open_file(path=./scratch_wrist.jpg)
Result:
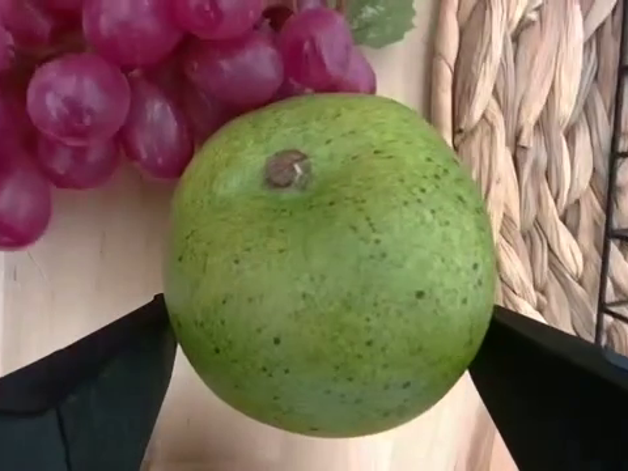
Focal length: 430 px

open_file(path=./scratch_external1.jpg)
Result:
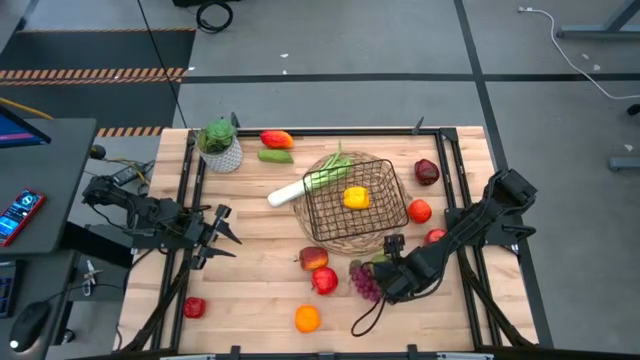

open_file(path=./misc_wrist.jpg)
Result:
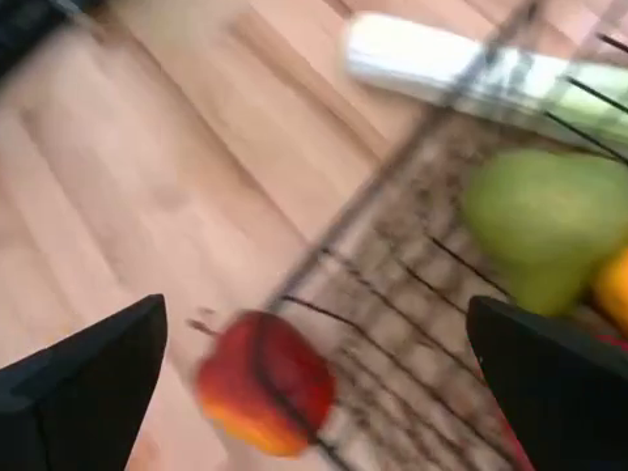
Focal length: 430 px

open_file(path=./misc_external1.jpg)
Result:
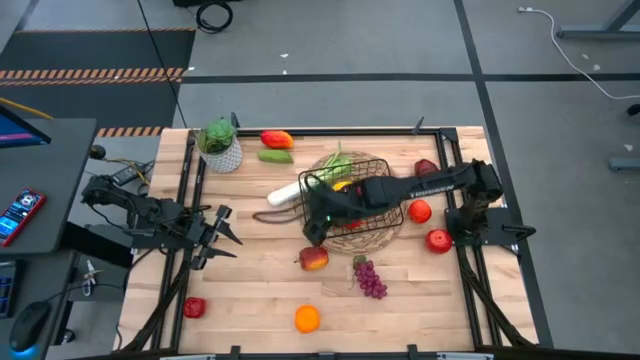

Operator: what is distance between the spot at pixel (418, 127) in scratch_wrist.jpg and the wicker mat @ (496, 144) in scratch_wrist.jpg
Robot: 2.9 inches
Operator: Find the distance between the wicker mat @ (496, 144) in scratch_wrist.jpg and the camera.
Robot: 5.7 inches
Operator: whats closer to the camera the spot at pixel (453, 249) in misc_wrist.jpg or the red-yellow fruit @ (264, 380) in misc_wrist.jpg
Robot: the red-yellow fruit @ (264, 380) in misc_wrist.jpg
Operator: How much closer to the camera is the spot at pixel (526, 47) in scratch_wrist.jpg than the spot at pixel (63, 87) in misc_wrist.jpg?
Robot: 9.3 inches
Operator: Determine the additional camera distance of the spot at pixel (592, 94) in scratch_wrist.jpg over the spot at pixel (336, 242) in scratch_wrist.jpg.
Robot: 3.4 inches
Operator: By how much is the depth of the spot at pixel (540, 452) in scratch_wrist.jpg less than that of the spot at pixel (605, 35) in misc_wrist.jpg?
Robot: 8.5 inches
